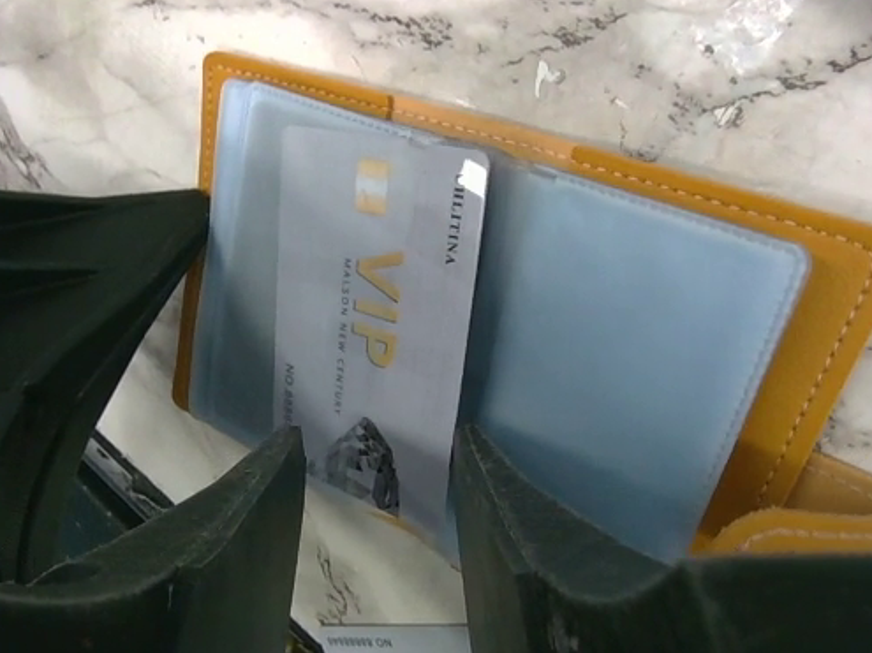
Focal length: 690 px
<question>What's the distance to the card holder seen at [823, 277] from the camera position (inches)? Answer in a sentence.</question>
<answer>The card holder seen at [823, 277] appears at a camera distance of 4.5 in.</answer>
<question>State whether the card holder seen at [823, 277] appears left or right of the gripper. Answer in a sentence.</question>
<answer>In the photo, the card holder seen at [823, 277] is found to the right of the gripper.</answer>
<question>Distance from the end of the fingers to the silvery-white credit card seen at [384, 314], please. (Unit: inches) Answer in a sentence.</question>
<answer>Measured at the fingertips, my distance to the silvery-white credit card seen at [384, 314] is 1.1 in.</answer>
